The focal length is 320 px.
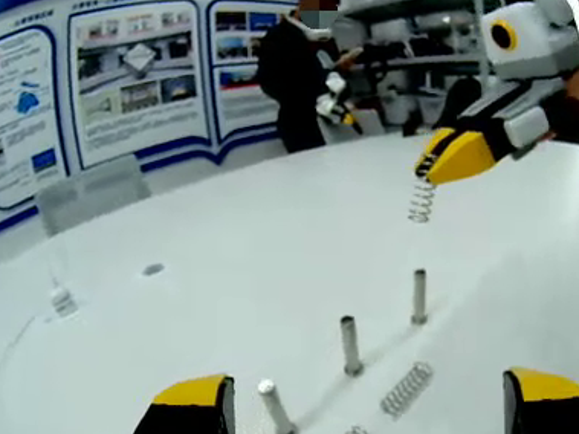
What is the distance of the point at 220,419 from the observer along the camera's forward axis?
0.085 meters

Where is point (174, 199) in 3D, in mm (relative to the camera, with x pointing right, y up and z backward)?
(-350, 53, -940)

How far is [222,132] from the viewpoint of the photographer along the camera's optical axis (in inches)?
91.18

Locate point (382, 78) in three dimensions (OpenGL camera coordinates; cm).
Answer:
(74.6, 119.2, -250.7)

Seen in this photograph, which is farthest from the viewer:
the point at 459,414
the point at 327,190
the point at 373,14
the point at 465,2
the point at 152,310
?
the point at 373,14

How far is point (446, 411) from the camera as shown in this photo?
189mm

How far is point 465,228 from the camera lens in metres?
0.465

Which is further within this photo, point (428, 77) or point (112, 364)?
point (428, 77)

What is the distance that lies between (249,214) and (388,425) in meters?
0.538

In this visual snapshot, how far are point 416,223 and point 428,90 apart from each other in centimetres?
232.6

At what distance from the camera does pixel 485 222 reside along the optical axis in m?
0.469

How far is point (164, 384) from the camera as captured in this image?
269 millimetres

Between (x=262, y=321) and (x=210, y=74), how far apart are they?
219.2 cm

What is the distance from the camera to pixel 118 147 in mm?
1887

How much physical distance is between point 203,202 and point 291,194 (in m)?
0.238

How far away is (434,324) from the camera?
0.282 metres

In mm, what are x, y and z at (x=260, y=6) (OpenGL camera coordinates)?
(-319, 1644, -2184)

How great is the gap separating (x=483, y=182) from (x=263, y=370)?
665 mm

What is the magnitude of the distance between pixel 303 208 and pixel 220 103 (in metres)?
1.860

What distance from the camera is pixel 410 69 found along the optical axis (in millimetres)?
2453

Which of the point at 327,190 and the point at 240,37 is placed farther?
the point at 240,37

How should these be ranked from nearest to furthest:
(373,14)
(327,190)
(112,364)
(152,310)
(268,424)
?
(268,424), (112,364), (152,310), (327,190), (373,14)

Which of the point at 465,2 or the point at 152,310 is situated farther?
the point at 465,2
